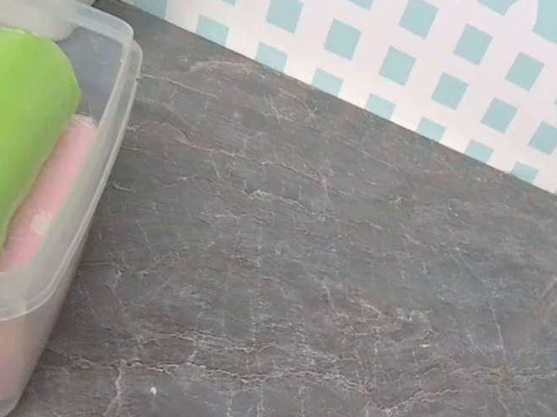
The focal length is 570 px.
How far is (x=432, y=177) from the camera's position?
545 mm

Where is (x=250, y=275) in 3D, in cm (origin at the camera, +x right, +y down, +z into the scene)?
(-1.5, 4.1, 37.4)

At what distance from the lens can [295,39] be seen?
615mm

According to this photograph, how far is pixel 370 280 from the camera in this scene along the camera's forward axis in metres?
0.405

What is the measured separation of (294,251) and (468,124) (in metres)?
0.316

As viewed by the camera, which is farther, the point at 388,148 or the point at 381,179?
the point at 388,148

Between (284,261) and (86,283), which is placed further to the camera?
(284,261)

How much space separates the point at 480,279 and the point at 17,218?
32.9 cm

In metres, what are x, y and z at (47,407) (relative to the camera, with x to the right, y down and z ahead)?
(-0.102, 0.086, 0.278)

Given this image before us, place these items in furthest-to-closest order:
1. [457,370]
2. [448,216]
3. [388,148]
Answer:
1. [388,148]
2. [448,216]
3. [457,370]

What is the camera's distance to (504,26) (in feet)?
1.859

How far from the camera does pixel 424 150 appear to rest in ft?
1.901

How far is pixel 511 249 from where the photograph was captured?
1.623 ft

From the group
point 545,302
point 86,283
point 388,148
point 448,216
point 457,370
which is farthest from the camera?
point 388,148

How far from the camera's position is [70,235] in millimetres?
232

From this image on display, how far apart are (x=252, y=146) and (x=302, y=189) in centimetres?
5.5

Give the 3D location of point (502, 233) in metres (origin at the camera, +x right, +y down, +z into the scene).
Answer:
(0.211, 0.021, 0.509)

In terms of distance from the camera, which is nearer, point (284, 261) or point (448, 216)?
point (284, 261)

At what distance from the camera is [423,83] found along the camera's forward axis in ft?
2.000

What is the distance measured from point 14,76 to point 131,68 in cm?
6.1

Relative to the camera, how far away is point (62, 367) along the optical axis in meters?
0.294

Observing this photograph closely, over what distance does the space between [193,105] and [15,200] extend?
0.248 metres

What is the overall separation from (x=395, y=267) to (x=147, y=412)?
211 millimetres
